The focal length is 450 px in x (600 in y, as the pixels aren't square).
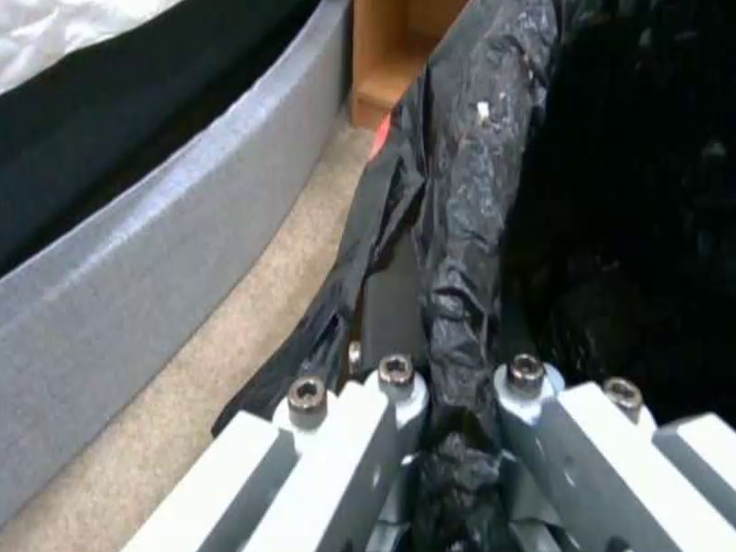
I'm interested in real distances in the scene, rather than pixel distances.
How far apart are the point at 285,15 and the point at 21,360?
0.503 meters

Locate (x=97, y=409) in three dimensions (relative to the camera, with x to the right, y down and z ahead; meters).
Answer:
(-0.313, 0.116, 0.531)

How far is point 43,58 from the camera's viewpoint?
384mm

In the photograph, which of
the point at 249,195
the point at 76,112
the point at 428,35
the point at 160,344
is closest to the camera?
the point at 76,112

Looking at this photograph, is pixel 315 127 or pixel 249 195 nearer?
pixel 249 195

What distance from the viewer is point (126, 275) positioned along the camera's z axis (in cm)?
50.2

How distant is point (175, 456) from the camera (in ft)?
1.773

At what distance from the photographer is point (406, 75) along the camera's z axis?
0.952 m

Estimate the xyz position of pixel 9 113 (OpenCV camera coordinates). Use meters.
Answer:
(-0.303, -0.104, 0.387)

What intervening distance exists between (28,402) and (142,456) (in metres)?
0.126

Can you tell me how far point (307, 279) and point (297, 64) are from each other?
263 millimetres

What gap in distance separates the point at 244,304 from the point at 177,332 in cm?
10.0

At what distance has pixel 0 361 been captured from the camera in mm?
421

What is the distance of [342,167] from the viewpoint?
87.0 centimetres

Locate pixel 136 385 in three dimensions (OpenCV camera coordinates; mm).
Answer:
(-287, 102, 569)

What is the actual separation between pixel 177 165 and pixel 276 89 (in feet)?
0.622

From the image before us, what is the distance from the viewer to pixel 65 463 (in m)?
0.517

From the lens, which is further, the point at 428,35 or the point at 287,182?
the point at 428,35

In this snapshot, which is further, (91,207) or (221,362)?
(221,362)

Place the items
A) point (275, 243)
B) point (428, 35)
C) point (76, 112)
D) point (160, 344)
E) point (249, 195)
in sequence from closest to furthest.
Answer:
point (76, 112)
point (160, 344)
point (249, 195)
point (275, 243)
point (428, 35)

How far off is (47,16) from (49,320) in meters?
0.211

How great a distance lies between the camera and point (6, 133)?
39.0cm

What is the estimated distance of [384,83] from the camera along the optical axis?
3.038 ft
